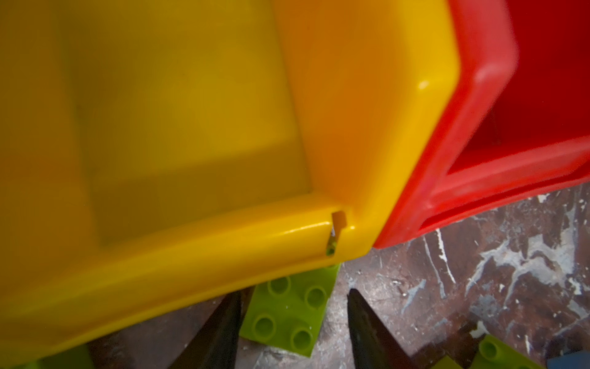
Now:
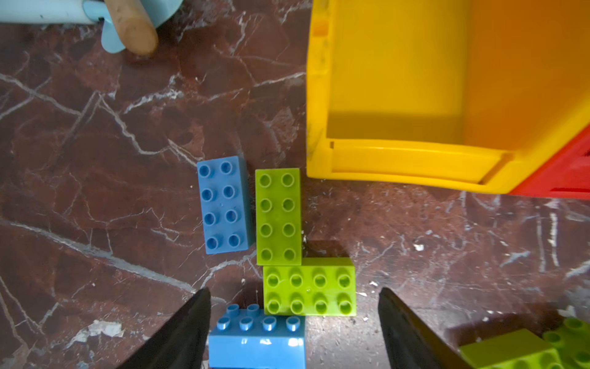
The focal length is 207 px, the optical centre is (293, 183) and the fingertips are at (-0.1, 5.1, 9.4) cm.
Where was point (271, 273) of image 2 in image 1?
out of view
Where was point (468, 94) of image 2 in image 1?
[295, 105]
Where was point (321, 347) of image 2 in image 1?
out of view
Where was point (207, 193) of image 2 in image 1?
out of view
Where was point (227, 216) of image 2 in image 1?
out of view
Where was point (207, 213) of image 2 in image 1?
out of view
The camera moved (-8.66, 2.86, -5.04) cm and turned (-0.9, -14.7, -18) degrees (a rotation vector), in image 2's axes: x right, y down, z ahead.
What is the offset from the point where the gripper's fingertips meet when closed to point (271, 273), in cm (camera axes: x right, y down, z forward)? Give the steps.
Match in image 1: out of view, so can't triangulate
Depth by eye ≈ 14.3 cm
Right of the camera ≈ -1.6 cm
Down from the camera ≈ 5.8 cm
From the fingertips = (right, down, depth) - fingertips = (-1.6, 5.8, 14.3) - (-0.1, 5.1, 9.4) = (-1.5, 0.7, 4.9) cm
Is that point where the fingertips would close? no
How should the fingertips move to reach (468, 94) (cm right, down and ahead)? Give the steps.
Match in image 1: (295, 105)
Lens distortion: small
With the camera's turn undone = (295, 105) rotated by (0.9, 14.7, 18) degrees = (375, 110)
Shift in x = 375 - 468 = -93 px
Pixels from centre = 375 - 293 = 82 px
Depth = (focal length × move right - pixels from centre × move ahead) / shift = (207 × (-8.66) - 82 × (-5.04)) / (-93) = (-1792.62 - (-413.28)) / (-93) = -1379.34 / (-93) = 14.8 cm
Right of the camera ≈ 12.5 cm
Down from the camera ≈ -6.0 cm
From the fingertips = (right, down, depth) - fingertips = (12.5, -6.0, 14.8) - (-0.1, 5.1, 9.4) = (12.6, -11.1, 5.4) cm
Is that point where the fingertips would close? no
